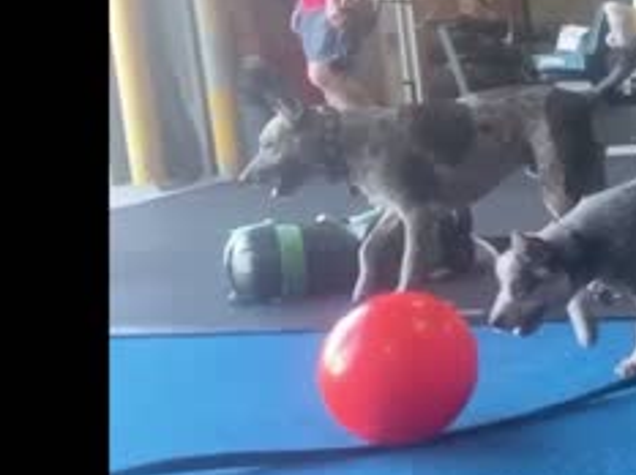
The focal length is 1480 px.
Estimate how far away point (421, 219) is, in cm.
260.0
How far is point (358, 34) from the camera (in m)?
2.678
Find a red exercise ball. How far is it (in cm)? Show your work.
Position in the image: (399, 367)
Opposite edges: (328, 408), (468, 326)
Size in pixels = √((468 − 328)² + (408 − 326)²) = 162 px
Physical size ≈ 23.0 cm
Distance from the camera = focal length × physical size / size in pixels = 1480 × 23.0 / 162 = 210.1 cm
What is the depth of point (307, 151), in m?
2.594
